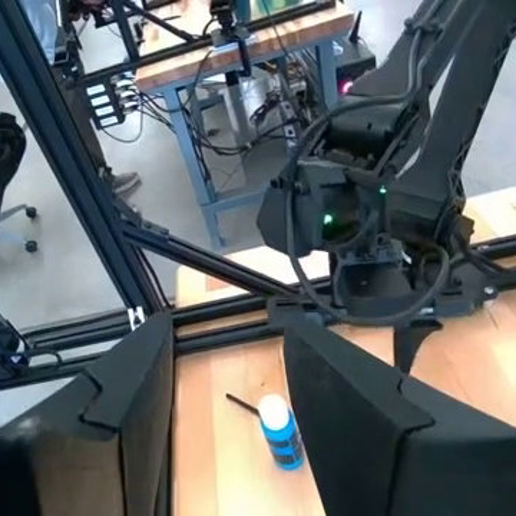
What is the separation between the fingertips and the white cap, in centimetres? Return JSON.
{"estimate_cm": 36.8}
